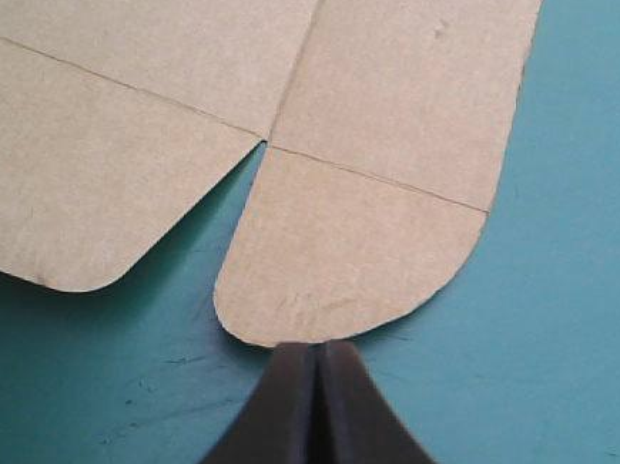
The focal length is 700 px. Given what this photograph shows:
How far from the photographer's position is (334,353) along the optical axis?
113 millimetres

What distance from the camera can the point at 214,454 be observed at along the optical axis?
0.084m

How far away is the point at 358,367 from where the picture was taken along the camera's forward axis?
108 mm

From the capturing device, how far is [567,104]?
21.8 cm

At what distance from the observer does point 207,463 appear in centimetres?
8.3

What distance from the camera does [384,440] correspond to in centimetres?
8.8
